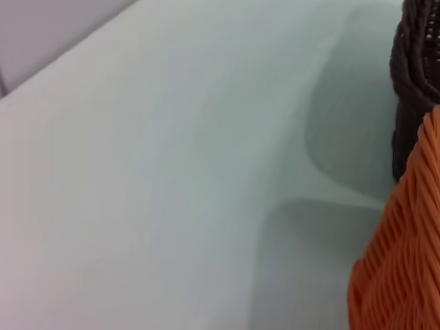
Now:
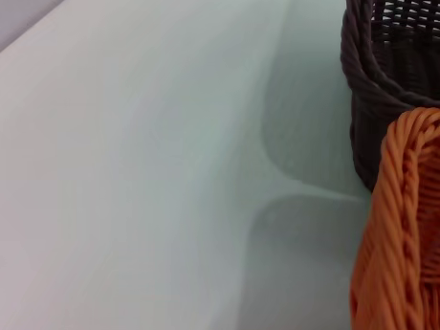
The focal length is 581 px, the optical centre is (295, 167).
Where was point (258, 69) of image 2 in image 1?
[316, 72]
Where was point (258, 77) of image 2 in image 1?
[315, 80]
